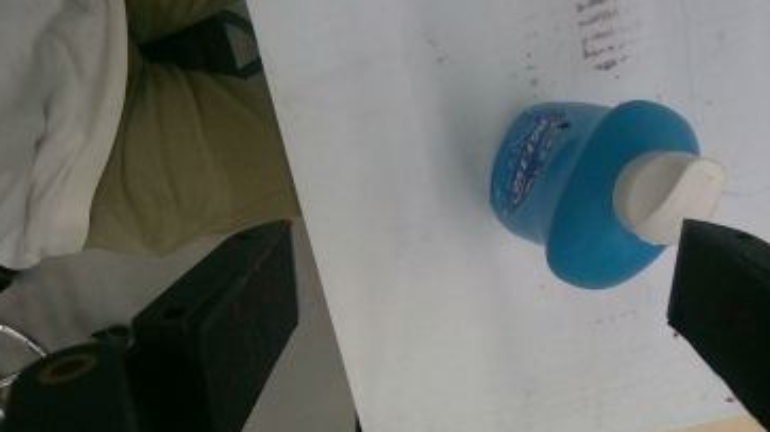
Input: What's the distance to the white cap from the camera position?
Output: It's 14.9 centimeters away.
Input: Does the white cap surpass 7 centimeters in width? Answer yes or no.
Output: no
